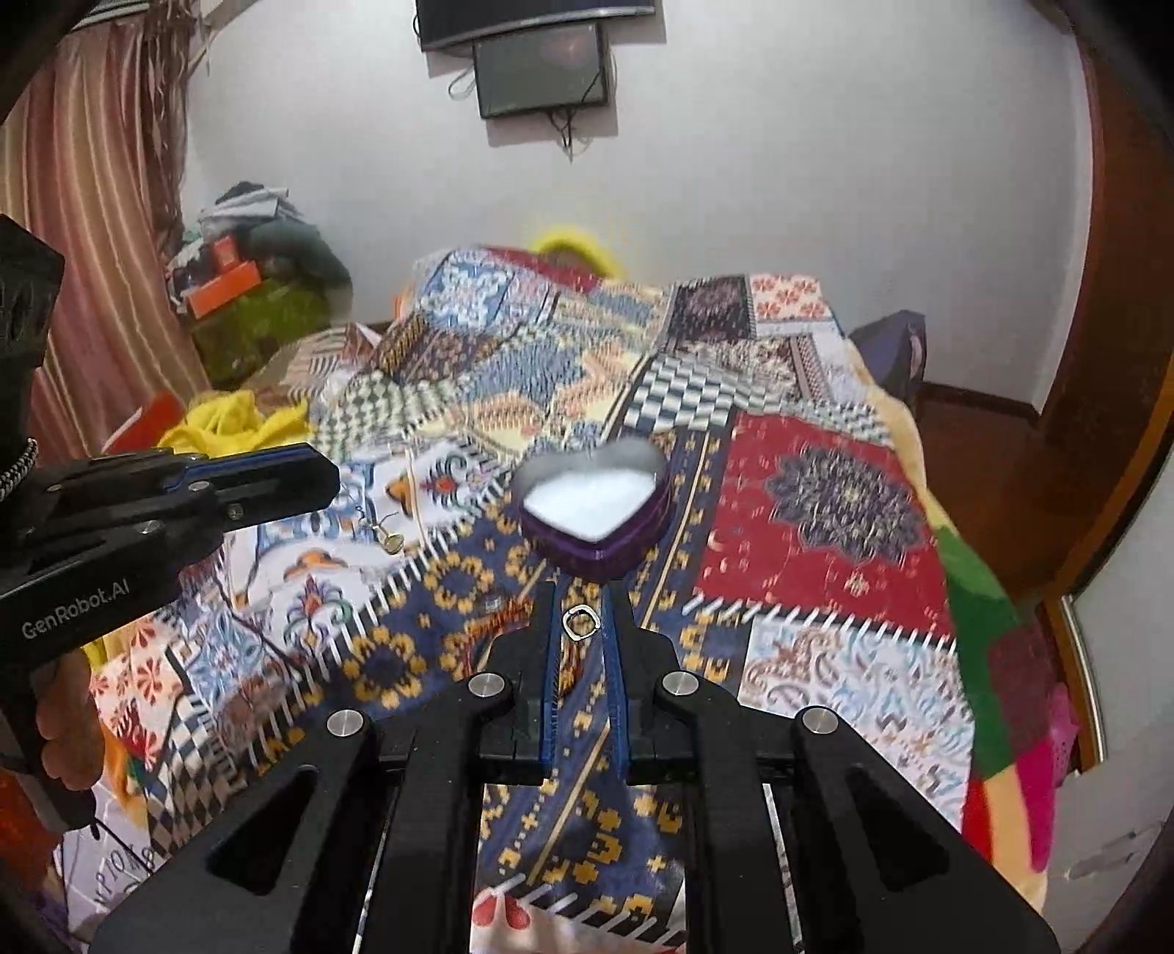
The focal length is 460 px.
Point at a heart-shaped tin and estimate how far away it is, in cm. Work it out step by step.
Pixel: (596, 508)
Edges: (521, 528), (671, 497)
Size in pixels = √((671 - 521)² + (528 - 497)²) = 153 px
Real size ≈ 8.9 cm
Depth = focal length · real size / size in pixels = 460 · 8.9 / 153 = 26.8 cm
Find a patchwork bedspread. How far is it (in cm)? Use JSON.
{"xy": [808, 571], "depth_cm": 22.1}
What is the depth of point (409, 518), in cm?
29.6
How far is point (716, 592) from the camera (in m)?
0.223
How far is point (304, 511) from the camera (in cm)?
12.6
